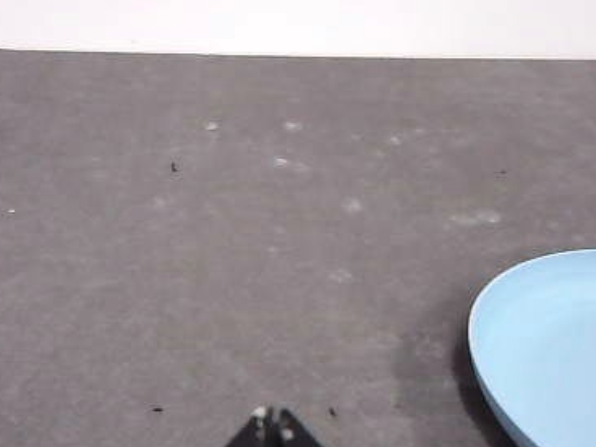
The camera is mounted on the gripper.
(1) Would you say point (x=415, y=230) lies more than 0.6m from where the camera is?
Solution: Nope
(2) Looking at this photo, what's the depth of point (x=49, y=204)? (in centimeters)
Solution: The estimated depth of point (x=49, y=204) from the camera is 44.9cm.
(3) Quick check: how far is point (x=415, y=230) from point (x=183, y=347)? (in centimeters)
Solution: The actual distance between point (x=415, y=230) and point (x=183, y=347) is close to 17.8cm.
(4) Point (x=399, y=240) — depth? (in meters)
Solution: Point (x=399, y=240) sits 0.438m from the camera.
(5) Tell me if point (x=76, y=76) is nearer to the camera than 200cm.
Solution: Yep
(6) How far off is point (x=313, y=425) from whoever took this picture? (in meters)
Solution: The distance between the lens and point (x=313, y=425) is 0.294m.
